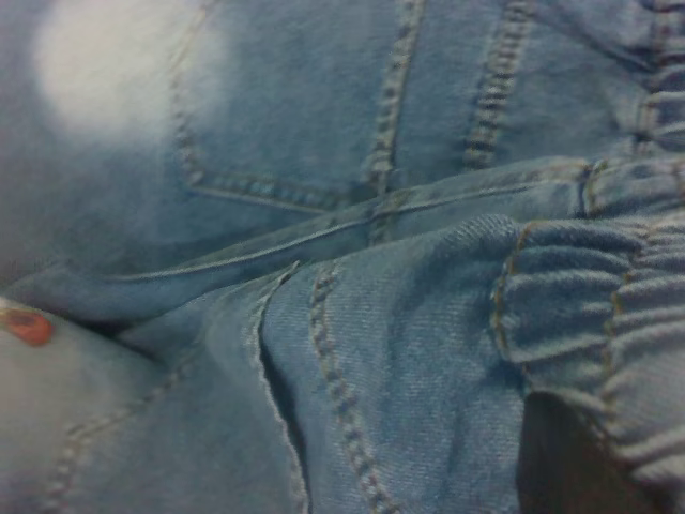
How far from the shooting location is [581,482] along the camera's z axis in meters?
0.093

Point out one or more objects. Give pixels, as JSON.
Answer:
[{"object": "waistband", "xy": [599, 321]}]
